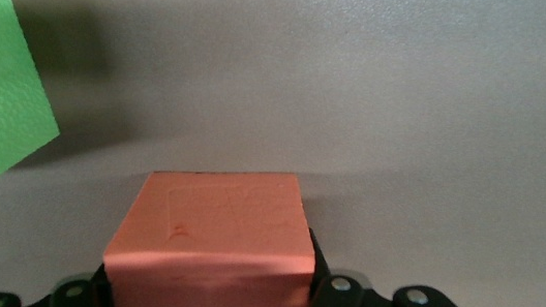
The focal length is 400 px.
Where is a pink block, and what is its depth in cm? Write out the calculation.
Location: (209, 256)
Opposite edges: (104, 258), (313, 258)
Size in the image = 313 - 104 = 209 px
Real size ~ 6.0 cm
Distance = focal length * real size / size in the image = 400 * 6.0 / 209 = 11.5 cm
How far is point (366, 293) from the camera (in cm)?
11.4
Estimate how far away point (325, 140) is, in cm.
16.6
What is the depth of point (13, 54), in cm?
14.7
